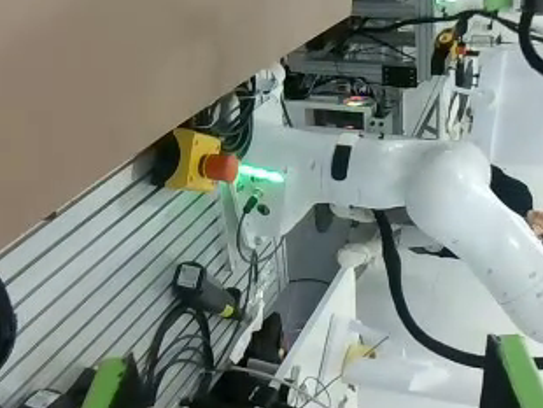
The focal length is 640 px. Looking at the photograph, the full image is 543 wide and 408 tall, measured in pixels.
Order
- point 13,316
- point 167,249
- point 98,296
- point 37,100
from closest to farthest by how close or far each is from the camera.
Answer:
point 37,100, point 13,316, point 98,296, point 167,249

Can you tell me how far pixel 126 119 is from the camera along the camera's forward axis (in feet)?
1.770

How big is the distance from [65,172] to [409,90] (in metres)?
2.395

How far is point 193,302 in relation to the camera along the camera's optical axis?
3.041 feet

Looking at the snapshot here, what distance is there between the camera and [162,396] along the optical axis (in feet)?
2.999

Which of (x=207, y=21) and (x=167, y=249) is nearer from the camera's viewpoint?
(x=207, y=21)

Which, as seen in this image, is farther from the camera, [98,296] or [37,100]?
[98,296]

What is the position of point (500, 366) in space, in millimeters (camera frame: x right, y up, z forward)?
(49, -35, 128)

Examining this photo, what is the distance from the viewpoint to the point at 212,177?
827 millimetres

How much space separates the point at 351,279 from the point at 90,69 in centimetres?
100.6

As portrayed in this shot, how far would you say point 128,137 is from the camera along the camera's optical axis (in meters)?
0.546

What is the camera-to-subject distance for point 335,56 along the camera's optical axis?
114.47 inches

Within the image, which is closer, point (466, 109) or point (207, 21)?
point (207, 21)

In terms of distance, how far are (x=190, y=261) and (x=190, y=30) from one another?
40.3 centimetres

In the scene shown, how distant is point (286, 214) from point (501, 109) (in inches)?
77.06

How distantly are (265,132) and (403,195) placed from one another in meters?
0.250

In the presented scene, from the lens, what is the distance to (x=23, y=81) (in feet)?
1.379

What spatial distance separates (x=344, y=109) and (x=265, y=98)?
1.973 metres

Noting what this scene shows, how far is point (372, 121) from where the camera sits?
3.010 meters

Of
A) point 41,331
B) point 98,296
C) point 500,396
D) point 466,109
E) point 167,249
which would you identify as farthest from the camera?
point 466,109

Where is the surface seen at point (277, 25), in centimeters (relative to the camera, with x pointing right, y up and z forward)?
(0.8, 22.7, 78.7)

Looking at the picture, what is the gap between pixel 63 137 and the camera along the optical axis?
47.0 centimetres

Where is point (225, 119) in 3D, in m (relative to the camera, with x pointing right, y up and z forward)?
(-0.071, 0.129, 0.965)
